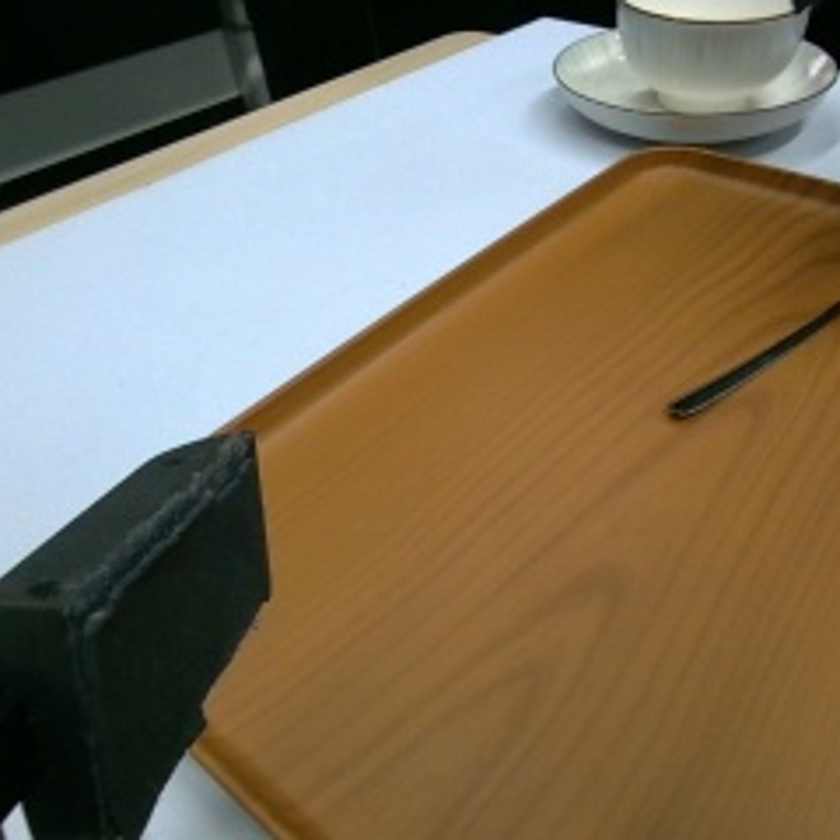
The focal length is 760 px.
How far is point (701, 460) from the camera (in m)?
0.269
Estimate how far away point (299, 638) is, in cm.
22.2
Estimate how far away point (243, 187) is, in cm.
45.1
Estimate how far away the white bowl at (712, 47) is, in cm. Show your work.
Actual size ≈ 9.4 cm
Edge pixels: (628, 56), (789, 56)
Size in pixels = 789 - 628 = 161 px
Depth = focal length * actual size / size in pixels = 760 * 9.4 / 161 = 44.4 cm
